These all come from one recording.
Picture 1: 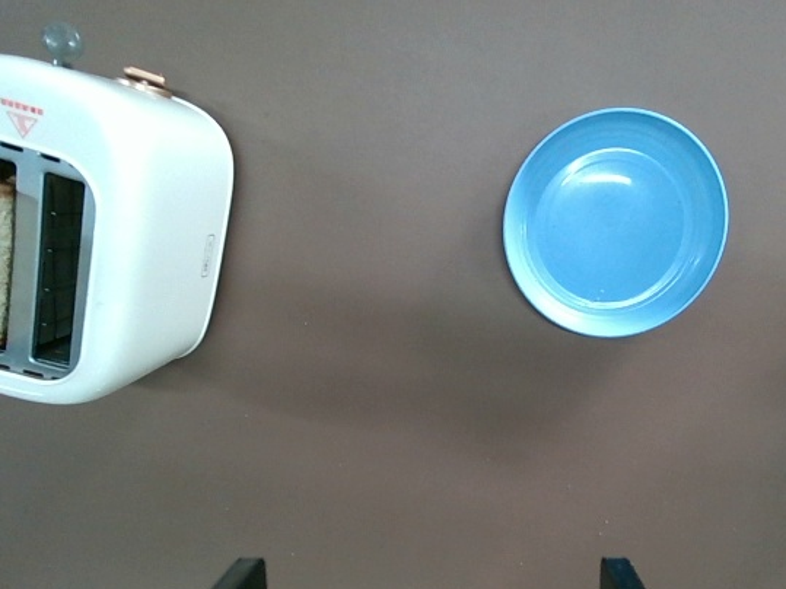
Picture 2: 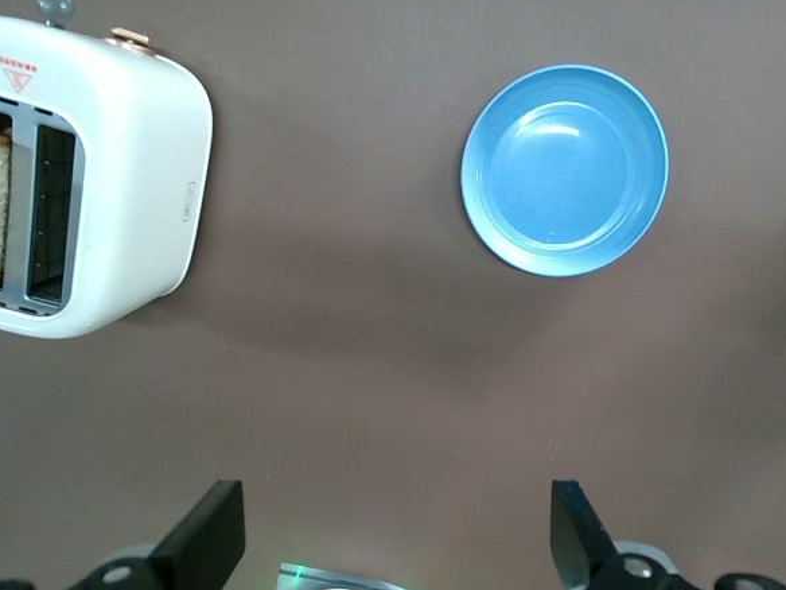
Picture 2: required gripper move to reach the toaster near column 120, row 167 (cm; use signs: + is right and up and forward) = (-21, 13, 21)
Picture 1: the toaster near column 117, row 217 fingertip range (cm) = 33
